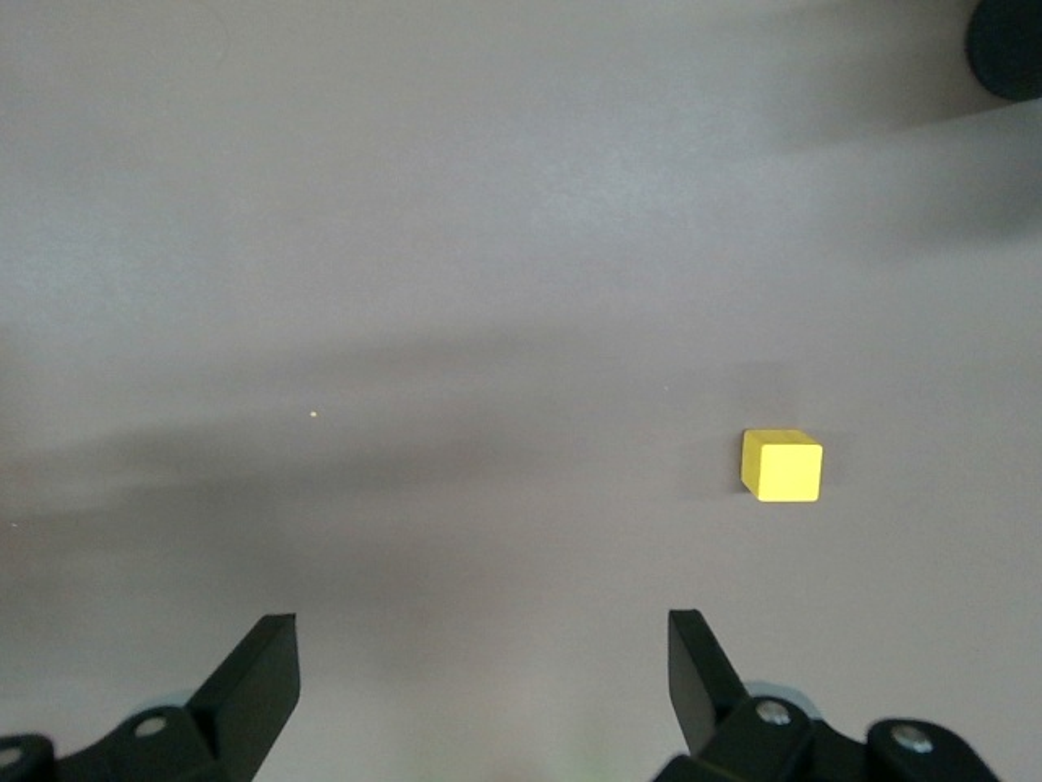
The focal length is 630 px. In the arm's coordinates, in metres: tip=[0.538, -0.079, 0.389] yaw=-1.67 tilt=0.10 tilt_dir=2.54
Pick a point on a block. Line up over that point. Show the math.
Block: pixel (783, 466)
Where the gripper would land: (529, 370)
Offset right in the picture ≈ 0.207 m
Offset up in the picture ≈ -0.074 m
Picture right, in the arm's axes = (cos(yaw), sin(yaw)) = (cos(-1.67), sin(-1.67)) = (-0.099, -0.995)
Picture up, in the arm's axes = (-sin(yaw), cos(yaw)) = (0.995, -0.099)
Move = offset right × picture right + offset up × picture up = 0.207 × (-0.099, -0.995) + (-0.074) × (0.995, -0.099) = (-0.094, -0.199) m
Goal = tip + move = (0.538, -0.079) + (-0.094, -0.199) = (0.444, -0.278) m
Distance to move = √((-0.094)² + (-0.199)²) = 0.220 m
Lined up already (within 0.02 m)? 0.220 ≥ 0.02, so no
